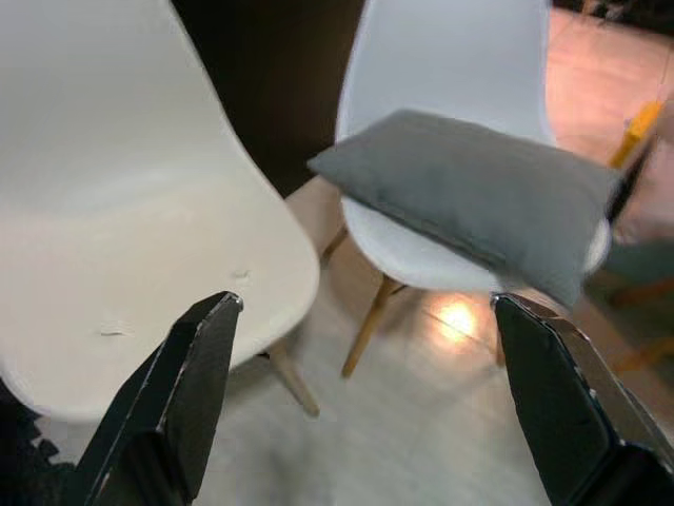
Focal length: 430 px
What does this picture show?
Two white chairs with wooden legs stand on a shiny floor, one with a grey pillow on it, seen between two dark gripper fingers.
How far back from the surface at (97,443) is the surface at (396,345) along the optical axis? Measure in millimeters.
Approximately 917 mm.
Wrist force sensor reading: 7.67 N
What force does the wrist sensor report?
7.67 N
the pillow at (474,194) further from lens than the surface at (625,472)
(yes/no)
Yes.
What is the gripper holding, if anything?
The gripper is open and isn't holding anything.
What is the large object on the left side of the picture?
It is a white chair with a smooth, curved seat.
